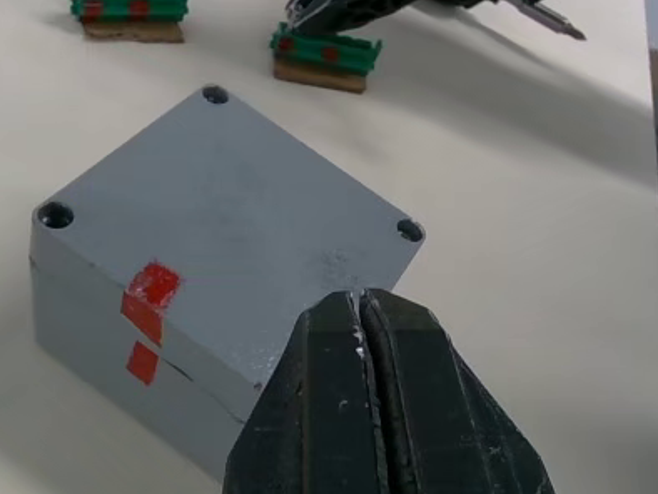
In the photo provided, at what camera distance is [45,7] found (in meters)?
0.258

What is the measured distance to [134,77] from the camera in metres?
0.253

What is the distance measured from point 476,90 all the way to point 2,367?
26.1 centimetres

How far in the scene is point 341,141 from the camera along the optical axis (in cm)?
27.7

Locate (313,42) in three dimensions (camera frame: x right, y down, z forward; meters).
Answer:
(-0.007, -0.089, 0.286)

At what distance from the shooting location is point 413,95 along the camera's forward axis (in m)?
0.315

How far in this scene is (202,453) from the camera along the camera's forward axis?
0.164 m

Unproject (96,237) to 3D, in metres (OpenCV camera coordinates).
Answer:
(-0.053, -0.002, 0.144)

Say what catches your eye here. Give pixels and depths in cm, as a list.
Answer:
- lid (227, 221): 16.1 cm

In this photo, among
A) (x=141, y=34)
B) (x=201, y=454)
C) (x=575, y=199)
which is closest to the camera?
(x=201, y=454)

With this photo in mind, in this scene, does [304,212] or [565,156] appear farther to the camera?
[565,156]

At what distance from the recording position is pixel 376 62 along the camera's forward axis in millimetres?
320

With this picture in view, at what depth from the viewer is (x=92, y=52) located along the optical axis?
25.3 centimetres

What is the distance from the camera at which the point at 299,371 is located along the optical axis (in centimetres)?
7.4

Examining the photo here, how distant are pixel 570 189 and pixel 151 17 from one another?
0.681 ft

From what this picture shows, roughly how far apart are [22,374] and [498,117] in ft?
0.835

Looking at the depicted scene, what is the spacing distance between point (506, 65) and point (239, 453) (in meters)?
0.345

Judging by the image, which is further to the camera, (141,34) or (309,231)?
(141,34)
